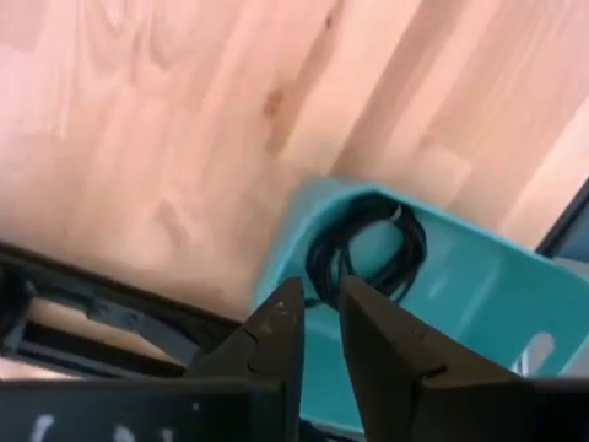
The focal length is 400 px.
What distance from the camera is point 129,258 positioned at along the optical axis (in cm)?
28.7

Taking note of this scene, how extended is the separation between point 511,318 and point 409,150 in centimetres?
14.9

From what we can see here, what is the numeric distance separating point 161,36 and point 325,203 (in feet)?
0.467

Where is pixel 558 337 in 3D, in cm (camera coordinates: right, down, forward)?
(18.4, 8.1, 27.8)

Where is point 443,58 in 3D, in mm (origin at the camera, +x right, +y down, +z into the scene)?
(103, -113, 278)

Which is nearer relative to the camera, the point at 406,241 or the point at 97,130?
the point at 97,130

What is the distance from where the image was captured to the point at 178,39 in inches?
9.51

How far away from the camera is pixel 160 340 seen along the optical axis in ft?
0.970

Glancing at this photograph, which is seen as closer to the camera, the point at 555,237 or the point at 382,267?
the point at 382,267

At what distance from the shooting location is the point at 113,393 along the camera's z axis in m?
0.035

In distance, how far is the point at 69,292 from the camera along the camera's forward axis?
0.273 m

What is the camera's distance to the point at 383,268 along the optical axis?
32.0 cm

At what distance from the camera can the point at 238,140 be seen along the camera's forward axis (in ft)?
0.891

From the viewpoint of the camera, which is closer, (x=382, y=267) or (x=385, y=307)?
(x=385, y=307)

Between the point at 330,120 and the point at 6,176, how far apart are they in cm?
21.7

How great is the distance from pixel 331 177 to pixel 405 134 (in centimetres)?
6.2

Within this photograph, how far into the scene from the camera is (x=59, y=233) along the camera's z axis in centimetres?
27.0
